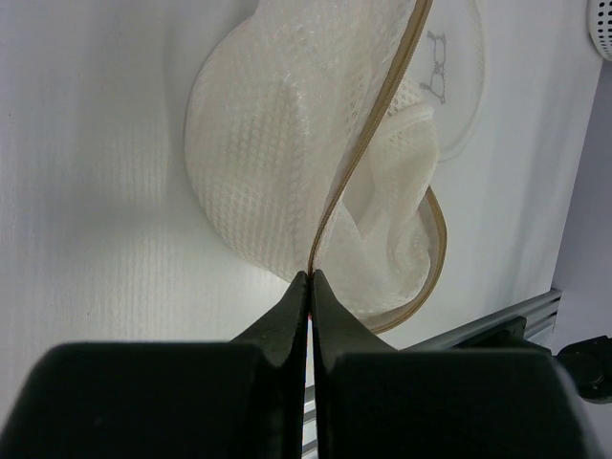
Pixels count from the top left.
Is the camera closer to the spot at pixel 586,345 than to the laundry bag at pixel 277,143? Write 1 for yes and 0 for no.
0

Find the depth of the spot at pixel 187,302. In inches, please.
It's 8 in away.

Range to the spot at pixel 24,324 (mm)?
The camera is 159 mm from the spot at pixel 24,324.

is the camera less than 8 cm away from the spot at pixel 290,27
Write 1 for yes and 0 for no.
0

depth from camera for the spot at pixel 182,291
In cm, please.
That's 20 cm.

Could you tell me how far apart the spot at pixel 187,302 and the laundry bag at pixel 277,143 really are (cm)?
Best guess: 10 cm.

